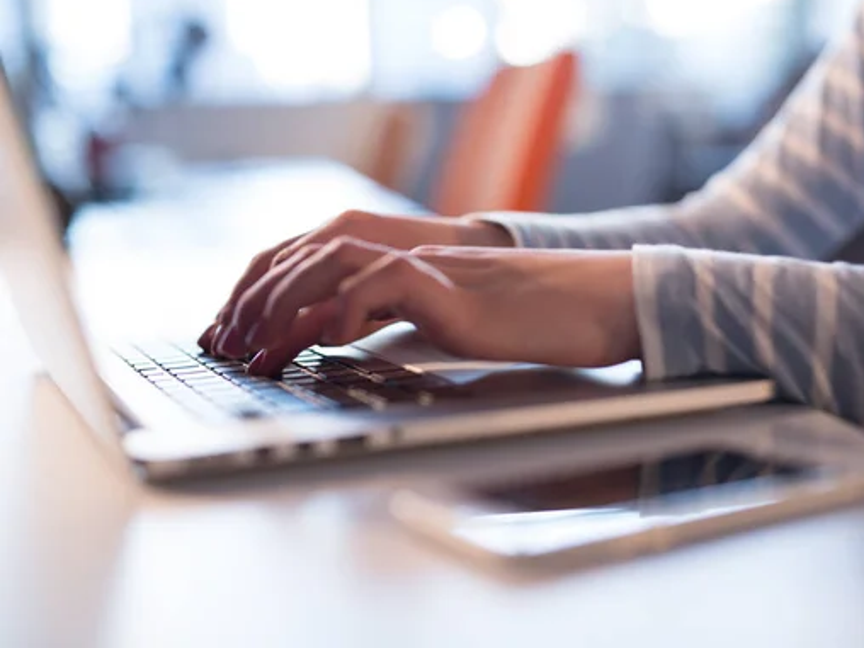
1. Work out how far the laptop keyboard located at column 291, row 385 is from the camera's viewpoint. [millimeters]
720 mm
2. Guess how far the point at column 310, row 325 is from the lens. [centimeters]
71.8 cm
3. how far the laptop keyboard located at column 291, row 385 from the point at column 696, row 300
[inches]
6.6 in
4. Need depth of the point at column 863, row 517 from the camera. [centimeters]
59.3 cm
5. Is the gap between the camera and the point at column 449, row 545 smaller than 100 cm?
yes
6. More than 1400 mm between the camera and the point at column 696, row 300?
no
